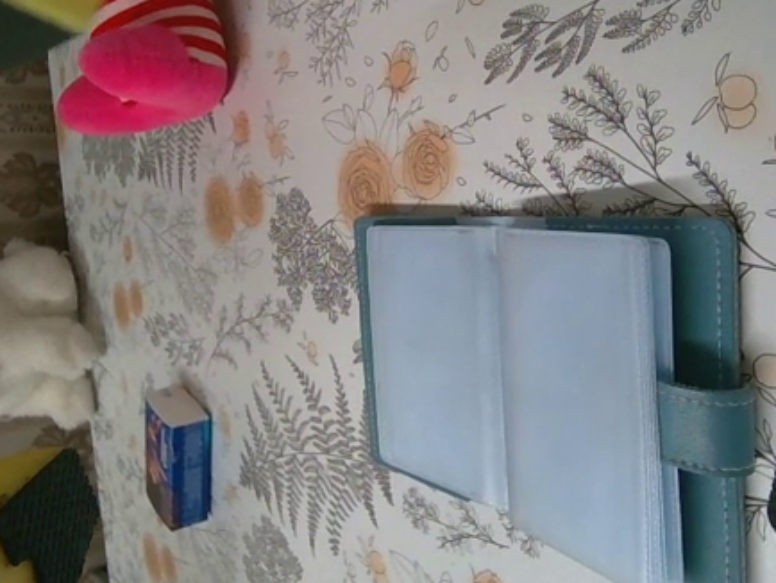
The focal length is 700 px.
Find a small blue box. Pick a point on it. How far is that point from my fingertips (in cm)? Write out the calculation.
Where the fingertips would meet: pixel (434, 476), depth ≈ 9.3 cm
Small blue box: pixel (179, 455), depth ≈ 42.9 cm
Forward = object depth - fingertip depth = 42.9 - 9.3 = 33.6 cm
Right of the fingertips ≈ -15.3 cm
Down from the fingertips ≈ 11.5 cm
Total distance = sqrt(forward^2 + right^2 + down^2) = sqrt(33.6^2 + (-15.3)^2 + 11.5^2) = 38.7 cm
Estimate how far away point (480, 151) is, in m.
0.243
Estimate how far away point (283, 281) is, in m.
0.357
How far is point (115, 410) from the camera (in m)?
0.601
